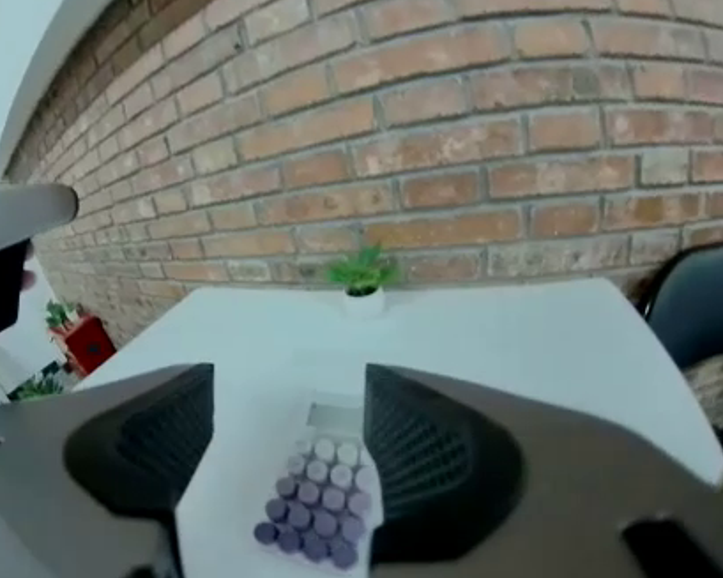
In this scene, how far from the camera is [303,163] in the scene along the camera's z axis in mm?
365

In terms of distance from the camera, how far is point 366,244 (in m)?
0.42

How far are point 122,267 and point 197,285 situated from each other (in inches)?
13.74

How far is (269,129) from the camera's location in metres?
0.34

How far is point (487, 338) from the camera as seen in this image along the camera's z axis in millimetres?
338

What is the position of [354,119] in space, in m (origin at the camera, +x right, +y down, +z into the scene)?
(0.000, -0.227, 0.320)

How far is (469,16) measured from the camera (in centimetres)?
22.6

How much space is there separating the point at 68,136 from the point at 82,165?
11.8 centimetres

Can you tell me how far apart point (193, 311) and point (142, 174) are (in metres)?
0.34

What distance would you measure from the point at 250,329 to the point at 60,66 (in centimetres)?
90.0

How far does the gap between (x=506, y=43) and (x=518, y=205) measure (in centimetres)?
20.8

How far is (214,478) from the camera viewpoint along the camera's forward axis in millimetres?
217

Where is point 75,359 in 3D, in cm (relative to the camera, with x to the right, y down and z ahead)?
(-128.1, 41.9, 80.8)

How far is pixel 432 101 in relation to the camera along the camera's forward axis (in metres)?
0.29

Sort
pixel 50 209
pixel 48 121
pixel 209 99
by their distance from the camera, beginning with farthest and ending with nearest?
pixel 48 121, pixel 209 99, pixel 50 209

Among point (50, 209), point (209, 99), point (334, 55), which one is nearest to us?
point (50, 209)

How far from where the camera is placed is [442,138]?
0.32 meters

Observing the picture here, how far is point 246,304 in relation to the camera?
1.556 feet

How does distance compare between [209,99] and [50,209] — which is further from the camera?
[209,99]

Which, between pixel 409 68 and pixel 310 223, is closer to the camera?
pixel 409 68

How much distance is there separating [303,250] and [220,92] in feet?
1.01

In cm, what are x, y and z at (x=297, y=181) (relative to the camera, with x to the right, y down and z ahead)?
(-9.4, -16.6, 38.2)
